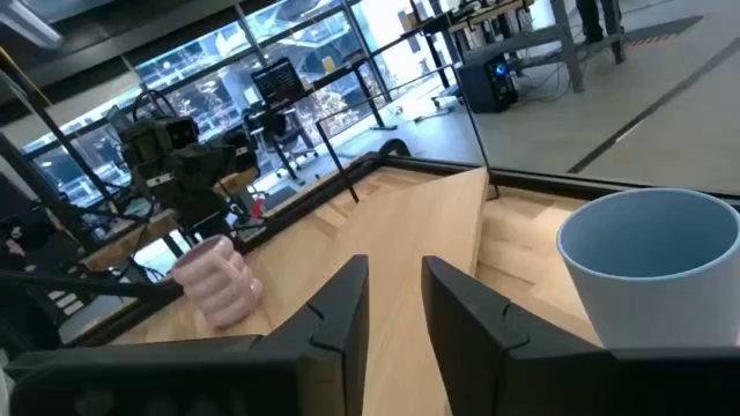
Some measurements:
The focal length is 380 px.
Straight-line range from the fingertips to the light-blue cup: 196 mm.
